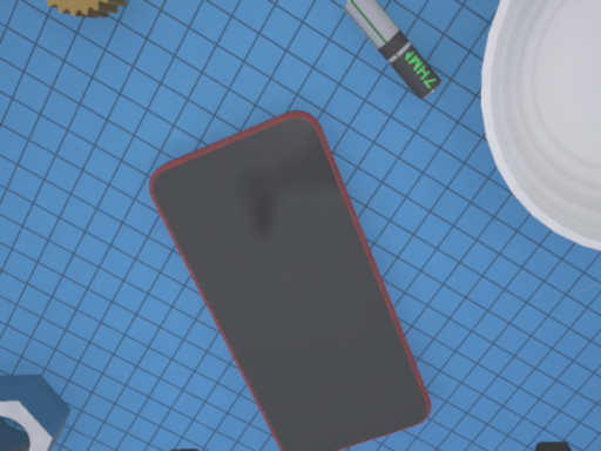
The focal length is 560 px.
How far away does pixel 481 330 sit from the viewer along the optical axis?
0.803 ft

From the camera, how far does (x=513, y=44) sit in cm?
19.3

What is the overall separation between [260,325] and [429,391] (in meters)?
0.085

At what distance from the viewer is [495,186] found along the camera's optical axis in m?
0.224

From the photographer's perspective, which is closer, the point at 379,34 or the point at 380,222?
the point at 379,34

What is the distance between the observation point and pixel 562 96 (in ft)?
0.686

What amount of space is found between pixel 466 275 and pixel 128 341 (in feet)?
0.497

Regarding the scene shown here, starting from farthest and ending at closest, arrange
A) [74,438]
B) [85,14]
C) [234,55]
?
[74,438] → [234,55] → [85,14]

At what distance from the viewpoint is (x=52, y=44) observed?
0.211m

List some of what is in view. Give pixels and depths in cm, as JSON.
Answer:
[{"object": "battery", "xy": [393, 46], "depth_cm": 19.9}, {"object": "phone", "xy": [292, 284], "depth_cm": 23.1}, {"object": "nut", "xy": [32, 411], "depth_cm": 24.0}]

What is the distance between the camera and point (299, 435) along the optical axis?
0.254 meters

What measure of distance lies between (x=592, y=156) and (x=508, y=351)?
0.091 meters

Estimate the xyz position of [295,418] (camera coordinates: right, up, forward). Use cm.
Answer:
(-0.2, -8.7, 25.1)

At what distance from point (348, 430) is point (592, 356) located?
114 millimetres

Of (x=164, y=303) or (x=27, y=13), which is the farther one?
(x=164, y=303)

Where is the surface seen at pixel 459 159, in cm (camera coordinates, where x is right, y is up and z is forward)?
(6.3, 2.6, 22.1)

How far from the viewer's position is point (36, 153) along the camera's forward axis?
22.4cm

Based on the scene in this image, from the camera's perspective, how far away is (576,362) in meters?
0.249
